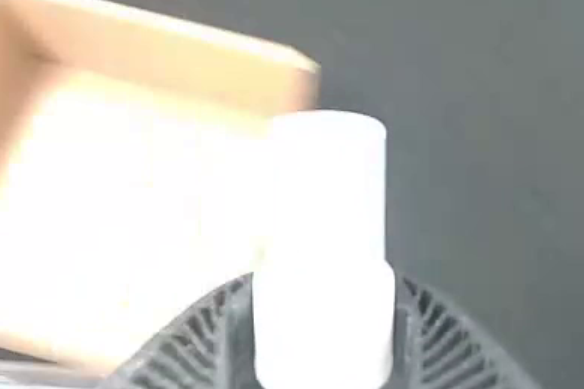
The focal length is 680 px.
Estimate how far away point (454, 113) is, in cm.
35.1
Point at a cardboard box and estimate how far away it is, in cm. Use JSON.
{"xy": [74, 138], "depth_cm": 33.3}
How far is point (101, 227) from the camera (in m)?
0.312
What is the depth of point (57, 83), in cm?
34.5
